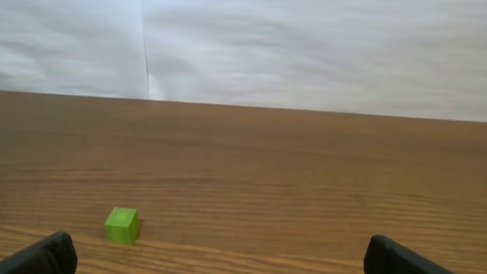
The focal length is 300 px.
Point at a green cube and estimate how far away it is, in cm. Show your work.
Position in the image: (121, 223)
Opposite edges: (120, 243), (123, 207)
Size in the image = sqrt((123 - 120)^2 + (243 - 207)^2) = 36 px
True size: about 3.8 cm
Depth = focal length * true size / size in the image = 300 * 3.8 / 36 = 31.7 cm
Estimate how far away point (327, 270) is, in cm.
29.2
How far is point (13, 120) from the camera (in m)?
0.563
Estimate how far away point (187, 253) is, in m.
0.307
